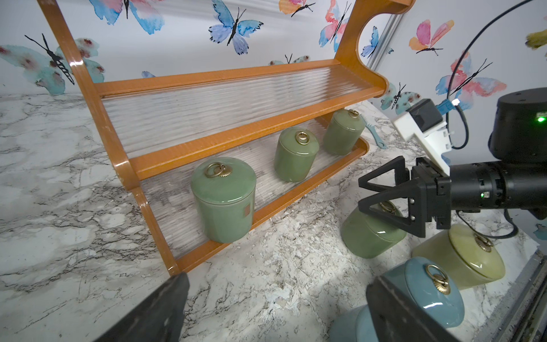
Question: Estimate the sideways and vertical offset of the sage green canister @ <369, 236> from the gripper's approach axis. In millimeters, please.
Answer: right: 137 mm / down: 117 mm

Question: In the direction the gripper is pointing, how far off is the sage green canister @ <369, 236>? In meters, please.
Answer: approx. 0.151 m

